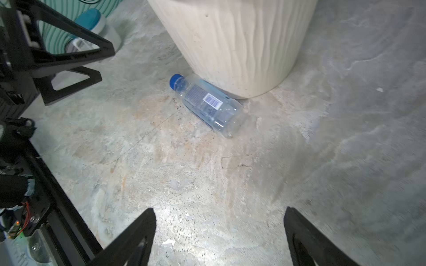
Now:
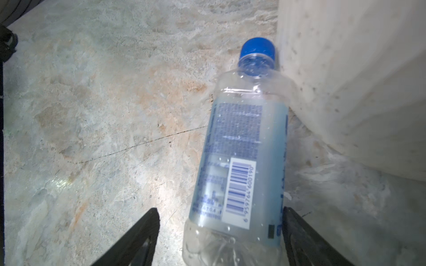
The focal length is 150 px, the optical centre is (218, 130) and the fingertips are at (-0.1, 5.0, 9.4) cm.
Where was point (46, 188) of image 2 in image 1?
[98, 183]
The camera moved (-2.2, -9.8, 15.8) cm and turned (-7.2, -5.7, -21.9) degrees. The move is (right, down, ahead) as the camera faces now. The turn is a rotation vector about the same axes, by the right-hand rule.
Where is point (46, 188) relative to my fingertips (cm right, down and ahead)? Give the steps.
Match in image 1: (98, 183)
Lens distortion: small
With the camera's turn undone = (98, 183) rotated by (7.2, 5.7, 21.9) degrees = (116, 119)
Disparity in x = 116 - 46 = 70 px
Pixels from centre = 116 - 218 = -102 px
Depth = (focal length * move right - pixels from centre * move ahead) / disparity = (150 * (-2.2) - (-102) * 15.8) / 70 = (-330 - (-1611.6)) / 70 = 1281.6 / 70 = 18.3 cm
Right of the camera: about -21.1 cm
Down from the camera: about 6.6 cm
From the fingertips = (right, down, depth) - fingertips = (-21.1, 6.6, 18.3) - (-0.1, 5.0, 9.4) = (-21.0, 1.6, 8.9) cm
Between the fingers? no
